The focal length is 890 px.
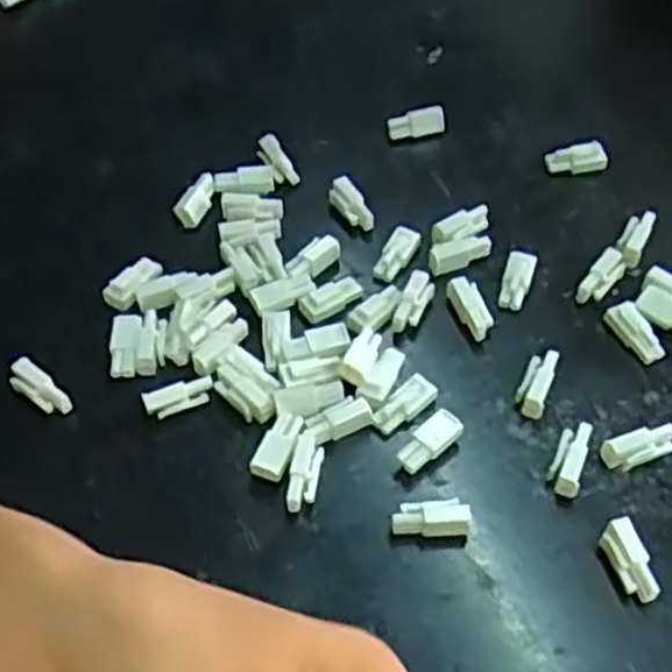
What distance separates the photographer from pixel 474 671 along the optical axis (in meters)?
0.262

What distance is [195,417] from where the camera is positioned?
32.0 cm

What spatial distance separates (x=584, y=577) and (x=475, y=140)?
0.702 ft

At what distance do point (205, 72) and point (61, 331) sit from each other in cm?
18.7

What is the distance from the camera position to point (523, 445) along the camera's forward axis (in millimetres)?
312

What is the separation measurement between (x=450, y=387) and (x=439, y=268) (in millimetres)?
56

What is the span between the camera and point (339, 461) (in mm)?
309

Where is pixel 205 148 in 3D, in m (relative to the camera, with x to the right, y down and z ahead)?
(-0.059, -0.084, 0.403)

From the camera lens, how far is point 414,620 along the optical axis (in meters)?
0.271

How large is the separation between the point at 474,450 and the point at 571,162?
6.06 inches

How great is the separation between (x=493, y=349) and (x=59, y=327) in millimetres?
166

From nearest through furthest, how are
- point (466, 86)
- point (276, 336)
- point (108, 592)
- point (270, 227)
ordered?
point (108, 592), point (276, 336), point (270, 227), point (466, 86)

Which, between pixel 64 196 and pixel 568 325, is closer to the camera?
pixel 568 325

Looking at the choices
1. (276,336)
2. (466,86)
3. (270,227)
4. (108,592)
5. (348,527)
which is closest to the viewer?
(108,592)

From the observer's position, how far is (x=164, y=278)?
0.352 meters

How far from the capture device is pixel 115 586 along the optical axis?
0.203 m

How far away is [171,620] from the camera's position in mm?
198

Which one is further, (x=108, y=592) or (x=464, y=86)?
(x=464, y=86)

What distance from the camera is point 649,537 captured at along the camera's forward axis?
0.289 meters

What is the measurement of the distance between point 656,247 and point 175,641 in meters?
0.258

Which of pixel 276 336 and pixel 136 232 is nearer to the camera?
pixel 276 336

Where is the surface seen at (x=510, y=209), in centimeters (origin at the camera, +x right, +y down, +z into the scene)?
(7.5, -5.5, 38.7)

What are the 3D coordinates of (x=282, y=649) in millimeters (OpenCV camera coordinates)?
(-12, 71, 200)
